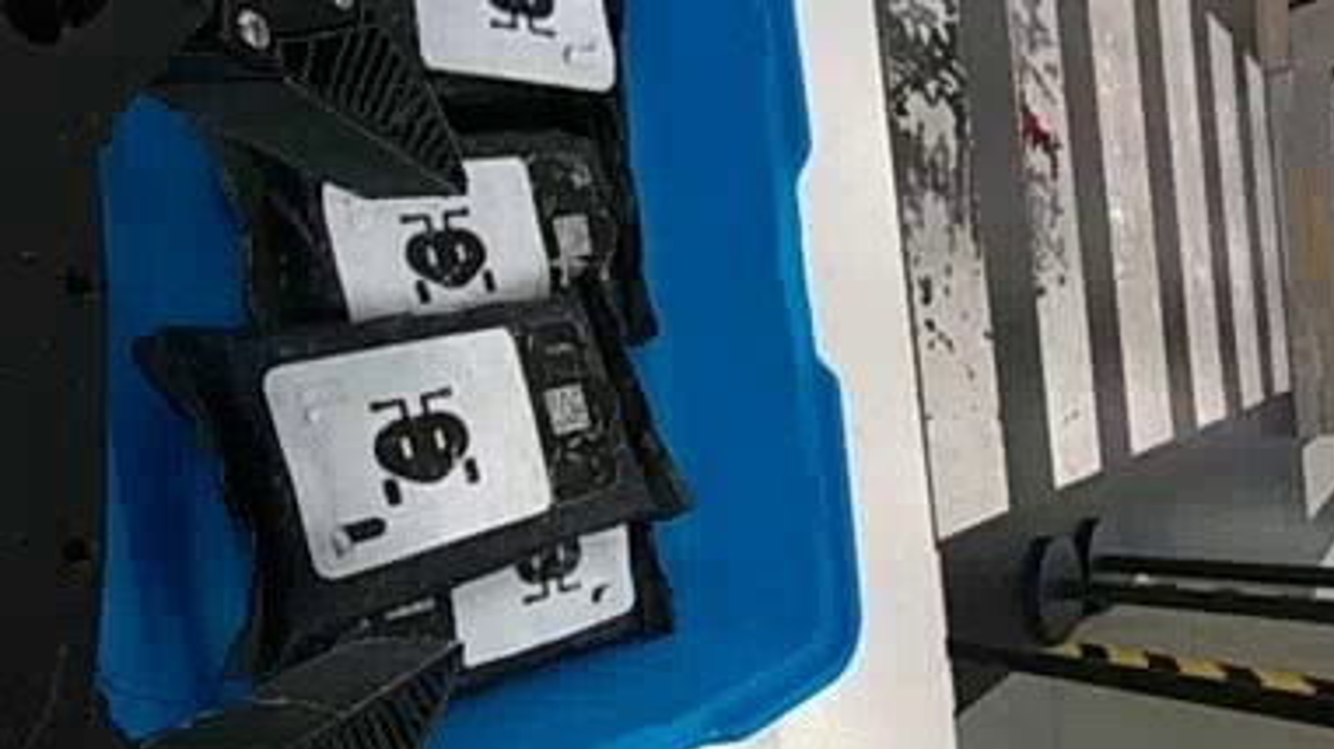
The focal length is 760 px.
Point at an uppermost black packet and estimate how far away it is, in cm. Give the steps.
Pixel: (404, 477)
Edge pixels: (230, 496), (611, 346)
Size in the image = √((611 - 230)² + (496 - 346)²) = 409 px
Physical size ≈ 11.5 cm
Distance from the camera = focal length · physical size / size in the image = 760 · 11.5 / 409 = 21.4 cm
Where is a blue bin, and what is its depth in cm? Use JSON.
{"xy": [558, 736], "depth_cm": 23.1}
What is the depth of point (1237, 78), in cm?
464.1
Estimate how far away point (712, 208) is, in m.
0.30
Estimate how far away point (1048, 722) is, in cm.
226.3
